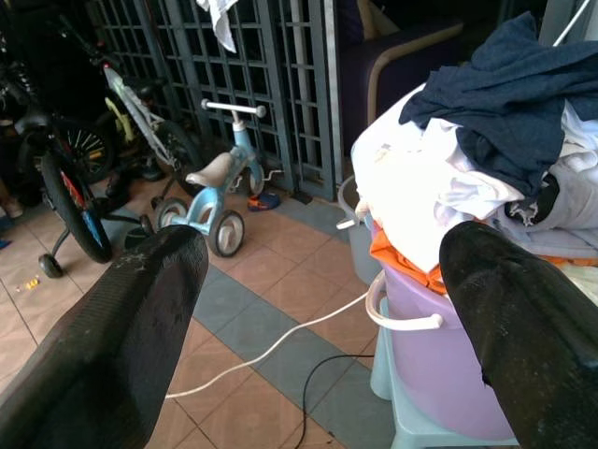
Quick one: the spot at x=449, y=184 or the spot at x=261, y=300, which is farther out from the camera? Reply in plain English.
The spot at x=261, y=300, by depth.
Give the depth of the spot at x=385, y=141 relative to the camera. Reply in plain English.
About 51.0 cm from the camera.
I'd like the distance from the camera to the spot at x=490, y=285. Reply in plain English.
Estimated at 7.9 cm.
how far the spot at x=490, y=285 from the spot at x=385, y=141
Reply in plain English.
Approximately 45.4 cm.
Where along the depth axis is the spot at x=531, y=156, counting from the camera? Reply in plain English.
36.3 cm.
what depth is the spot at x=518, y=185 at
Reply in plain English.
35.3 cm from the camera.
